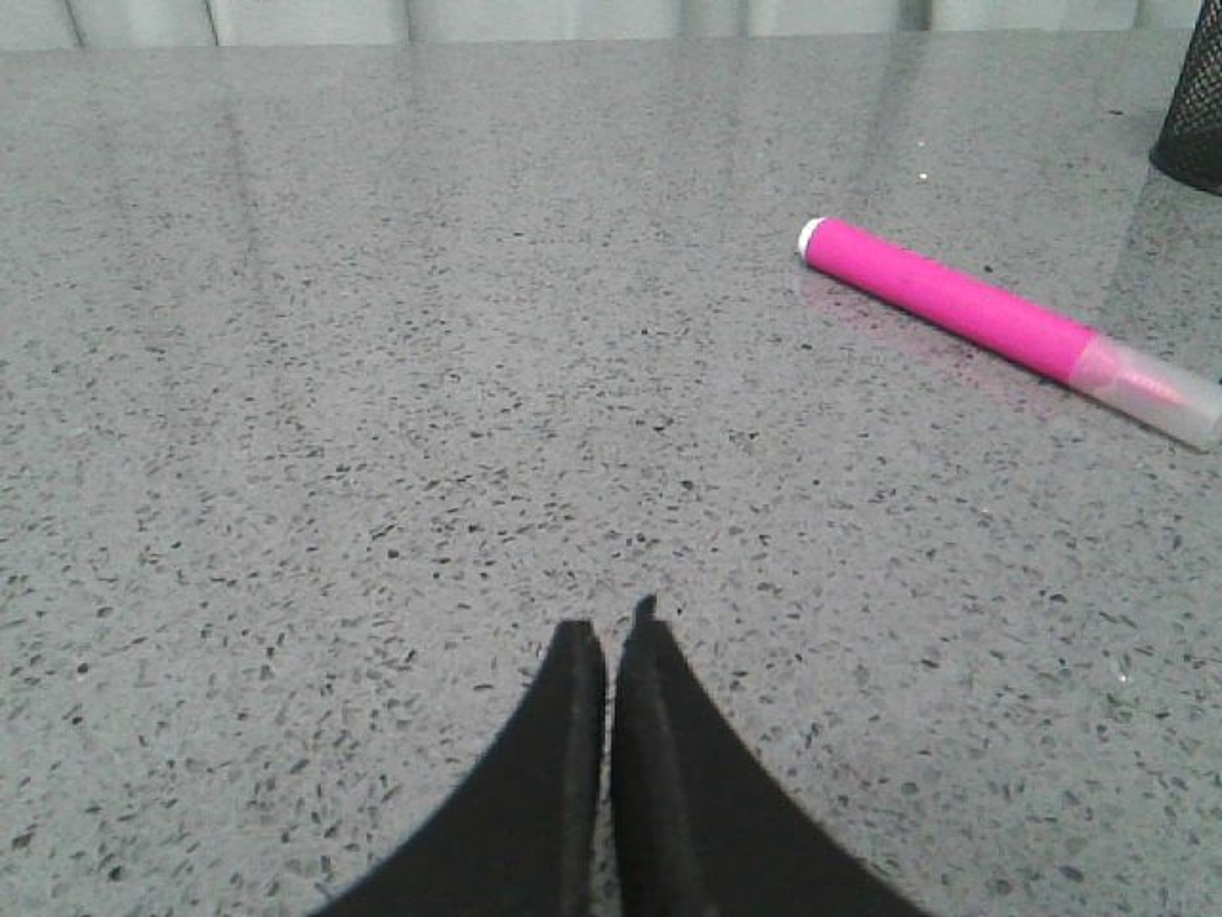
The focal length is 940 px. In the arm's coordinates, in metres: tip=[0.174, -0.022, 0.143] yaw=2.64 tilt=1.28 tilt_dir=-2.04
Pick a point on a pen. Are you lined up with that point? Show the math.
Pen: pixel (1062, 348)
Going straight down, the gripper lands at: (622, 865)
Offset right in the picture ≈ 0.115 m
Offset up in the picture ≈ 0.135 m
Picture right, in the arm's axes = (cos(yaw), sin(yaw)) = (cos(2.64), sin(2.64)) = (-0.877, 0.481)
Picture up, in the arm's axes = (-sin(yaw), cos(yaw)) = (-0.481, -0.877)
Move = offset right × picture right + offset up × picture up = 0.115 × (-0.877, 0.481) + 0.135 × (-0.481, -0.877) = (-0.166, -0.063) m
New position = tip + move = (0.174, -0.022) + (-0.166, -0.063) = (0.008, -0.085) m
Distance to move = √((-0.166)² + (-0.063)²) = 0.178 m
Lined up (within 0.02 m)? 0.178 ≥ 0.02, so no
